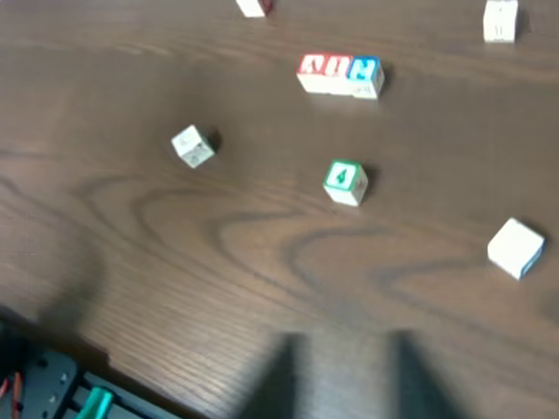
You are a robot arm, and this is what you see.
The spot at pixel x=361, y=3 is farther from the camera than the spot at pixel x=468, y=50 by 93 mm.
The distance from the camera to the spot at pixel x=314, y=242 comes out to 441 mm.
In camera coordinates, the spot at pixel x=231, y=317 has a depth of 444 mm.
